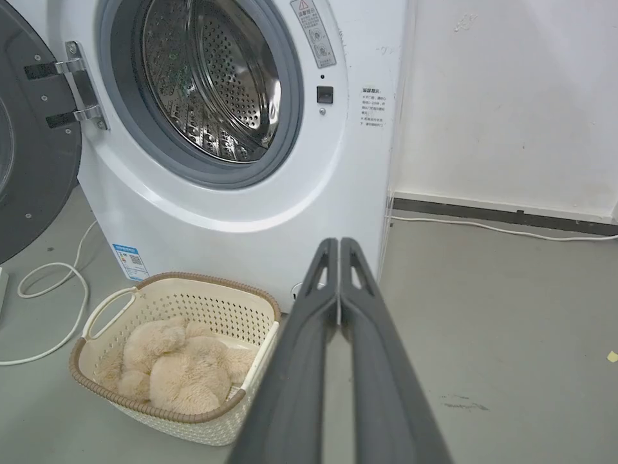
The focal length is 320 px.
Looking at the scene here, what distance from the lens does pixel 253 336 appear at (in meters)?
0.65

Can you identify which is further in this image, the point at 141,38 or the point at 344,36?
the point at 141,38

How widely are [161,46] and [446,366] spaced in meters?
0.81

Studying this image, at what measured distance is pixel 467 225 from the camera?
990mm

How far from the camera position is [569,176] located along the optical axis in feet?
2.76

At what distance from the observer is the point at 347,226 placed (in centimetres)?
50.9

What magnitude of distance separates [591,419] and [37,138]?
40.47 inches

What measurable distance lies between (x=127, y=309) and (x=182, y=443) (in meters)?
0.25

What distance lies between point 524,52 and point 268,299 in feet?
2.73

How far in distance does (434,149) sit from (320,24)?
2.158 ft

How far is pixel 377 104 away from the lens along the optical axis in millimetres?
390

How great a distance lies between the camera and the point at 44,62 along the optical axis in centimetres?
47.9

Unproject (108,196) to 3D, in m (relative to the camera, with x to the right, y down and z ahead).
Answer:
(-0.398, -0.070, 0.654)

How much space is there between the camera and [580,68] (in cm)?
69.9

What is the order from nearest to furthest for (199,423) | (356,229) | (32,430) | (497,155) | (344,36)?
1. (344,36)
2. (199,423)
3. (356,229)
4. (32,430)
5. (497,155)

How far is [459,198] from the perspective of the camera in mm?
983

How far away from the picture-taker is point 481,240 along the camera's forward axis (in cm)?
92.4

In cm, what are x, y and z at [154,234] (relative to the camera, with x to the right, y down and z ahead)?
(-31.8, 0.5, 67.7)

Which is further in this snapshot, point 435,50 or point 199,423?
point 435,50

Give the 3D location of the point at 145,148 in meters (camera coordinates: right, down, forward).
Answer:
(-0.287, -0.148, 0.576)

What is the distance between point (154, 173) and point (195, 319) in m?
0.31

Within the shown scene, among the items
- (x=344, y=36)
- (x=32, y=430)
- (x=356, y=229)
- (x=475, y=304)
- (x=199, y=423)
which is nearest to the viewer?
(x=344, y=36)

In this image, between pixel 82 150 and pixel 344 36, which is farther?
pixel 82 150
